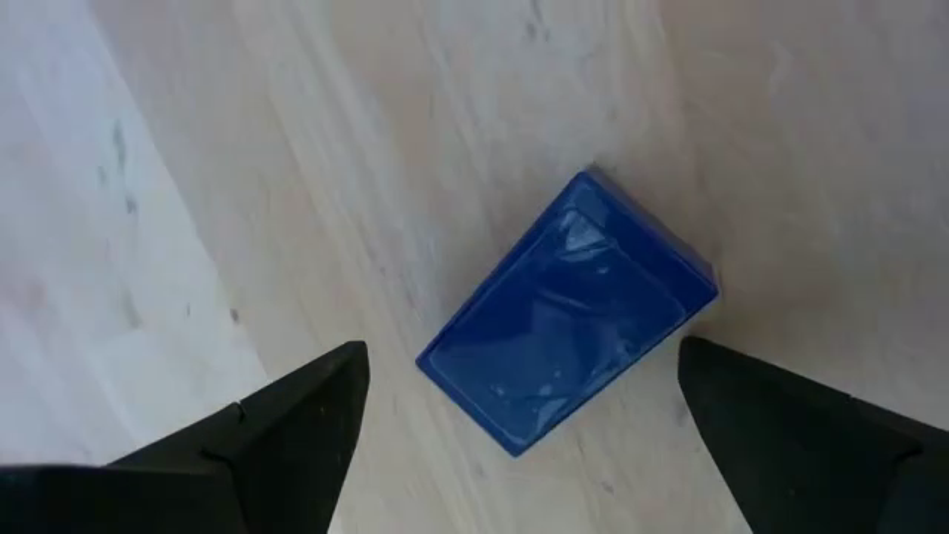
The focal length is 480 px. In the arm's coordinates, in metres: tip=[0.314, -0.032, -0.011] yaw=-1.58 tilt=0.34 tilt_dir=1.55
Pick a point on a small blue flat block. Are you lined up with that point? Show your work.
Small blue flat block: at (567, 310)
Spot straight below the gripper: (523, 355)
Gap right in the image ≈ 0.011 m
Gap up in the image ≈ 0.018 m
Image right, in the arm's axes = (cos(yaw), sin(yaw)) = (cos(-1.58), sin(-1.58)) = (-0.009, -1.000)
Image up, in the arm's axes = (-sin(yaw), cos(yaw)) = (1.000, -0.009)
Move = gap right × image right + gap up × image up = 0.011 × (-0.009, -1.000) + 0.018 × (1.000, -0.009) = (0.018, -0.011) m
Target = tip + move = (0.314, -0.032) + (0.018, -0.011) = (0.332, -0.043) m
Distance to move = √(0.018² + (-0.011)²) = 0.021 m
Lined up (within 0.02 m)? 0.021 ≥ 0.02, so no
